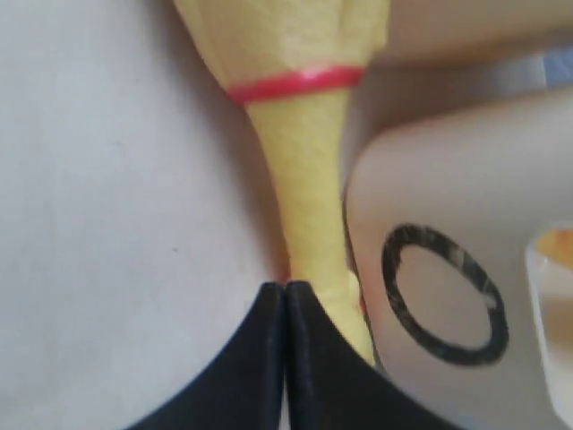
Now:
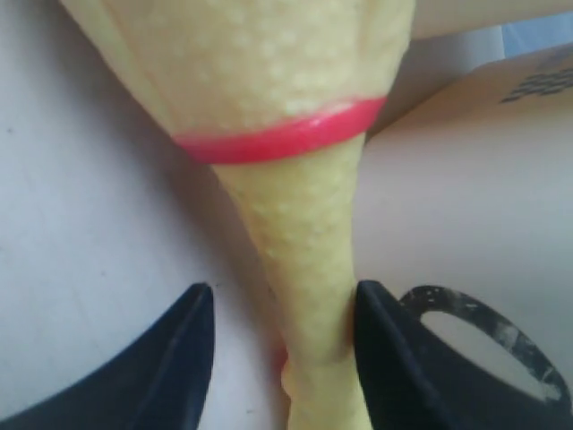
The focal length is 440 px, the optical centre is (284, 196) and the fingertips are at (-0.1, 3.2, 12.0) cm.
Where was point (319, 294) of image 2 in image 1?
[308, 202]
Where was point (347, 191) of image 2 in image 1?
[332, 129]
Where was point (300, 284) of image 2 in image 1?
[295, 193]
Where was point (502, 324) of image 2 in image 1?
[453, 248]
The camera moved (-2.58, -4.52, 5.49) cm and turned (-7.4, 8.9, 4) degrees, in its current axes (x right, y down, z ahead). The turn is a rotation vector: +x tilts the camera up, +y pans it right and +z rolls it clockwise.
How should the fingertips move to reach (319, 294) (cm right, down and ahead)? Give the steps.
Match in image 1: (308, 202)
Lens distortion: small
With the camera's turn undone = (308, 202) rotated by (7.4, -8.9, -4) degrees = (238, 145)
Parallax in y = 145 − 294 = -149 px
Pixels from centre = 145 − 196 = -51 px
Depth = (focal length × move down − pixels from centre × move ahead) / parallax = (440 × (-4.52) − (-51) × 5.49) / (-149) = (-1988.8 − (-279.99)) / (-149) = -1708.81 / (-149) = 11.5 cm
Right of the camera = (x − centre x) × depth / focal length = (319 − 284) × 11.5 / 440 = 0.9 cm
Down from the camera = (y − centre y) × depth / focal length = (294 − 196) × 11.5 / 440 = 2.6 cm
From the fingertips = (right, down, depth) − fingertips = (0.9, 2.6, 11.5) − (-0.1, 3.2, 12.0) = (1.0, -0.6, -0.5) cm
Between the fingers? yes
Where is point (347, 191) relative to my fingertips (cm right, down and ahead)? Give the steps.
Match in image 1: (332, 129)
Lens distortion: small
With the camera's turn undone = (332, 129) rotated by (7.4, -8.9, -4) degrees = (257, 69)
Parallax in y = 69 − 191 = -122 px
Pixels from centre = 69 − 196 = -127 px
Depth = (focal length × move down − pixels from centre × move ahead) / parallax = (440 × (-4.52) − (-127) × 5.49) / (-122) = (-1988.8 − (-697.23)) / (-122) = -1291.57 / (-122) = 10.6 cm
Right of the camera = (x − centre x) × depth / focal length = (347 − 284) × 10.6 / 440 = 1.5 cm
Down from the camera = (y − centre y) × depth / focal length = (191 − 196) × 10.6 / 440 = -0.1 cm
From the fingertips = (right, down, depth) − fingertips = (1.5, -0.1, 10.6) − (-0.1, 3.2, 12.0) = (1.6, -3.3, -1.4) cm
Between the fingers? no
